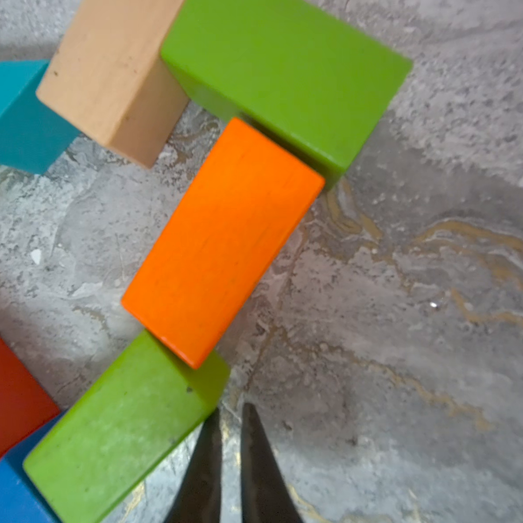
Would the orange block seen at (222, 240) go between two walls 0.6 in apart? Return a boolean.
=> False
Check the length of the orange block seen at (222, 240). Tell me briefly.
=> 2.3 in end to end.
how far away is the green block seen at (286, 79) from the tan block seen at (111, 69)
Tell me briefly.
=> Best guess: 2.0 in.
